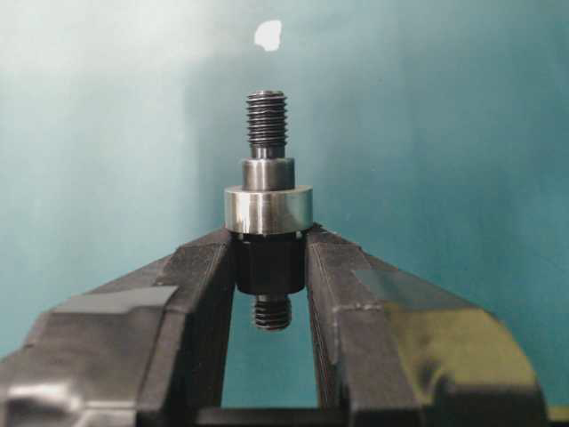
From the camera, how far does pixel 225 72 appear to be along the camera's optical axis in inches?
9.05

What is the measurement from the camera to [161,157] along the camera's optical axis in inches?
9.10

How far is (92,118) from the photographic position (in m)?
0.235

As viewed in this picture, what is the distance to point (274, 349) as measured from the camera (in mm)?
212

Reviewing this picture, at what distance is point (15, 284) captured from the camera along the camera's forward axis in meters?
0.224

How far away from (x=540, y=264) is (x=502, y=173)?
37mm

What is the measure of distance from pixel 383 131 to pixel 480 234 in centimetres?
5.4

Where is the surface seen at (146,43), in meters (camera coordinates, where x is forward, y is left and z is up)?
(0.235, 0.055, 0.073)

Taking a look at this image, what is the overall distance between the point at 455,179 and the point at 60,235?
0.508ft

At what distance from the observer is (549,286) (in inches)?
8.36

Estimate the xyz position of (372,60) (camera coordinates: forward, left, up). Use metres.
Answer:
(0.223, -0.036, 0.062)

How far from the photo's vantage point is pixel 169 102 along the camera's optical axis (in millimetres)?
233

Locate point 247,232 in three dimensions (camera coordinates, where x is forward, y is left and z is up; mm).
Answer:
(143, 8, -3)

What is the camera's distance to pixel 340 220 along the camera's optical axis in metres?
0.218

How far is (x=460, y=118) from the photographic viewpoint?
22.2 centimetres

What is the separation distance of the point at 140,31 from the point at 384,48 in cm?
9.9

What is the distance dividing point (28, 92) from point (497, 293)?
0.663 feet

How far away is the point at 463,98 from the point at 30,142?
0.569 feet
